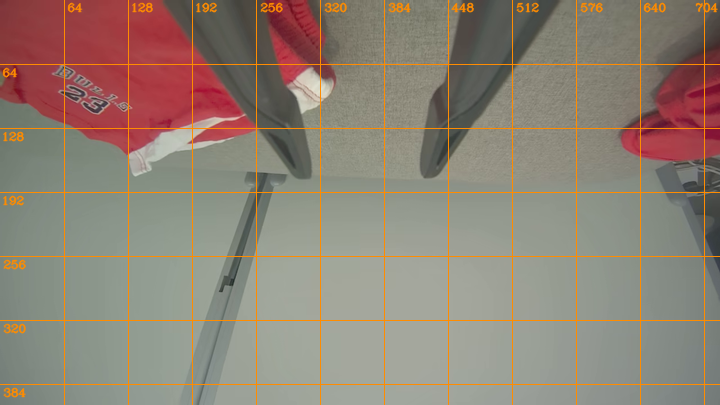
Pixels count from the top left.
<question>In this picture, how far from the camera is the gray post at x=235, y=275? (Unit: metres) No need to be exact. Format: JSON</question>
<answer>{"result_m": 0.62}</answer>
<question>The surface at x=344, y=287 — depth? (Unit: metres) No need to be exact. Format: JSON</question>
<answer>{"result_m": 0.58}</answer>
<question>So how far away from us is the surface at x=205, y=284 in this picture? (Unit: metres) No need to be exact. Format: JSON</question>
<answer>{"result_m": 0.61}</answer>
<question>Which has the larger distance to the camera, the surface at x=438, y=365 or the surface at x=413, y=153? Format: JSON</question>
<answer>{"result": "surface at x=438, y=365"}</answer>
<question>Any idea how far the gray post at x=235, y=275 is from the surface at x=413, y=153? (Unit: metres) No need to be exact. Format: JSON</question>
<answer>{"result_m": 0.51}</answer>
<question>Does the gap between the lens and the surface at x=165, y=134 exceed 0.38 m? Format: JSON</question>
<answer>{"result": false}</answer>
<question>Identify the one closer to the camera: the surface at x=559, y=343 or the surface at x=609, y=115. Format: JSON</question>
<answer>{"result": "surface at x=609, y=115"}</answer>
